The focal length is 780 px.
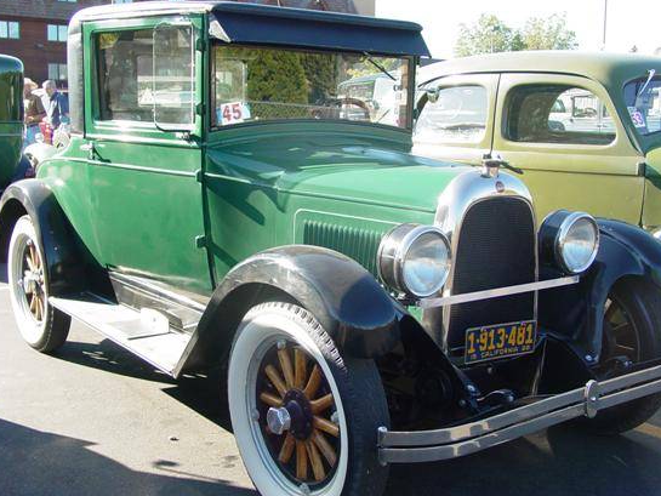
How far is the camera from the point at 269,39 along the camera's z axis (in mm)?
3633

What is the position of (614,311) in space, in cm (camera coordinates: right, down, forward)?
(134, 30, 368)

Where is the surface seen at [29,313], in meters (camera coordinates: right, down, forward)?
(-1.90, 0.41, 4.94)

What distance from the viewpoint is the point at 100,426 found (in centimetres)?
375

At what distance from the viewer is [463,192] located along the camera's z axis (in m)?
2.93

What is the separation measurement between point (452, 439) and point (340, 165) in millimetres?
1508

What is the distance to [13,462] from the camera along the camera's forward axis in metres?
3.34

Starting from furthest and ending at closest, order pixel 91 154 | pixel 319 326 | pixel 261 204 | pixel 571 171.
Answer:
1. pixel 571 171
2. pixel 91 154
3. pixel 261 204
4. pixel 319 326

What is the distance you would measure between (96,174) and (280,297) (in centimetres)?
185

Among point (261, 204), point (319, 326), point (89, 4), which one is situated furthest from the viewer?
point (89, 4)

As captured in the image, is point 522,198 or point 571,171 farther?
point 571,171

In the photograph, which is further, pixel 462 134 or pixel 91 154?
pixel 462 134

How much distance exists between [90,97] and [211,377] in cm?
168

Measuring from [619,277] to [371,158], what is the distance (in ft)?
4.07

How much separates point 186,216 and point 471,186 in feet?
4.97

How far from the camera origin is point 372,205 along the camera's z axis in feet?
10.4

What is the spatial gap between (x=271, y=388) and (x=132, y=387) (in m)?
1.49

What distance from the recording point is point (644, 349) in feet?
11.1

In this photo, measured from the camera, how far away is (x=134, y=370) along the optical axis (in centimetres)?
456

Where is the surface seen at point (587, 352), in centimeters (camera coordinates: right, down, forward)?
(107, 43, 324)

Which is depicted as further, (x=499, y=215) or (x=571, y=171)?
(x=571, y=171)

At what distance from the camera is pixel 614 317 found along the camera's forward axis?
12.2 feet

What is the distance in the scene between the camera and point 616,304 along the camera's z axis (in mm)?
3569
